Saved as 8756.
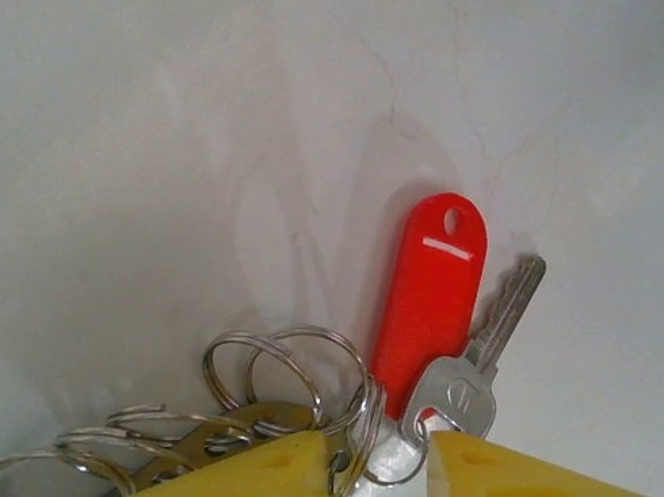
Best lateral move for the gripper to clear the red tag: left.
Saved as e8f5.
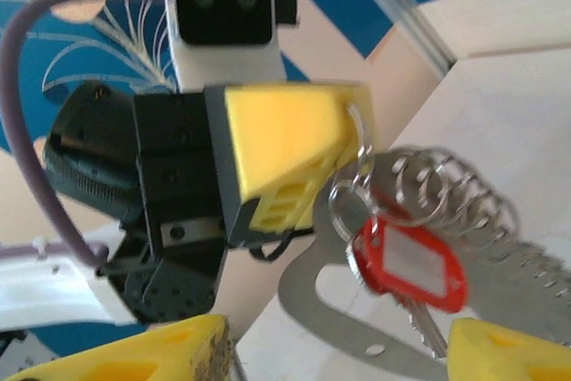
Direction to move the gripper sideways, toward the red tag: right.
